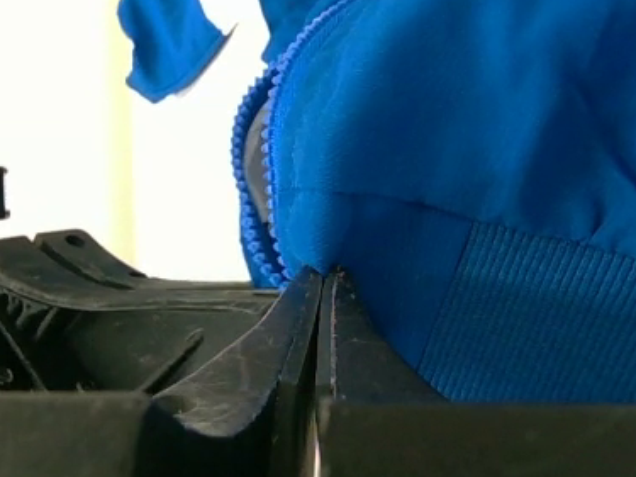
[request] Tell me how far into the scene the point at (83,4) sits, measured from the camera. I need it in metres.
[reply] Close to 0.711 metres.
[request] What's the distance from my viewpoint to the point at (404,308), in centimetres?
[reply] Roughly 14.9 centimetres from the viewpoint.
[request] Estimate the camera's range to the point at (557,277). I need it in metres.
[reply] The point at (557,277) sits about 0.142 metres away.
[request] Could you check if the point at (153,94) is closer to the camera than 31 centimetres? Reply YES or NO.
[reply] NO
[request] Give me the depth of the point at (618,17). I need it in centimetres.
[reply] About 13.6 centimetres from the camera.
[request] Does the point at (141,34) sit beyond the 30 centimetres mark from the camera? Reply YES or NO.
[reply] YES
